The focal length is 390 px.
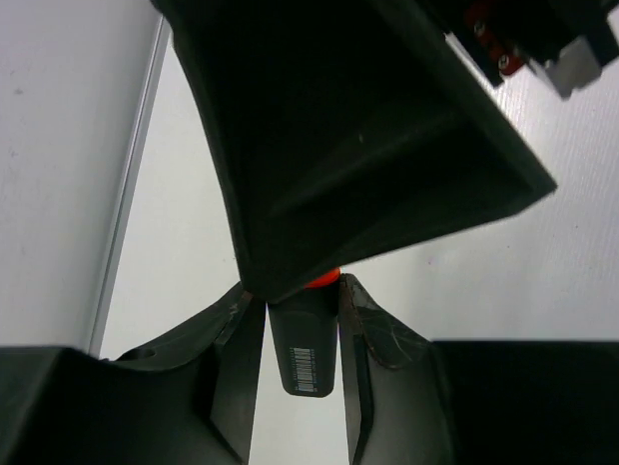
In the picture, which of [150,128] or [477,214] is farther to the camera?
[150,128]

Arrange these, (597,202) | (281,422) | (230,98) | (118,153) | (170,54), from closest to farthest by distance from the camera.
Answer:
(230,98)
(597,202)
(281,422)
(170,54)
(118,153)

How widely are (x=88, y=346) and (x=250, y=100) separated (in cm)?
67.6

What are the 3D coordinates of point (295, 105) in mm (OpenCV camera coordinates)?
(-3, -23, 70)

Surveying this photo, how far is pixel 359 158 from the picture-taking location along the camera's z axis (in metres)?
0.07

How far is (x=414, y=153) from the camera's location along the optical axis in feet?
0.25

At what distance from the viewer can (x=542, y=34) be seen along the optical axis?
6.4 cm

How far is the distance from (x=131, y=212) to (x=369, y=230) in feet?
1.82

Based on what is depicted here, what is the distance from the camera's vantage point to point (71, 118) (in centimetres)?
55.0

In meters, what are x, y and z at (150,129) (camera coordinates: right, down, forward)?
(-0.232, -0.150, 0.573)

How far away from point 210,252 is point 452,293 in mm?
299

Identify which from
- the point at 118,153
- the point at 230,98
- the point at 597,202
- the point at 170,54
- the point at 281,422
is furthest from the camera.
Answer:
the point at 118,153

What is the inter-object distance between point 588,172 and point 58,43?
0.64m

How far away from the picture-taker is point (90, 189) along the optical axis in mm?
592

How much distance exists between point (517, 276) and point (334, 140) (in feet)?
1.13

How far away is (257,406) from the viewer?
452mm

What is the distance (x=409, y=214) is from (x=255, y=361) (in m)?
0.07

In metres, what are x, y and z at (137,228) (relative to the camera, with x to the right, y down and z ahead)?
(-0.247, -0.006, 0.563)

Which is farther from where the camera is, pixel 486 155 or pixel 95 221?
pixel 95 221

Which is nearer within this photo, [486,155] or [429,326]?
[486,155]

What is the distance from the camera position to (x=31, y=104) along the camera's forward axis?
0.51m

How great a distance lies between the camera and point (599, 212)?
33.5 centimetres

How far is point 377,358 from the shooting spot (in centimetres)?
6.5
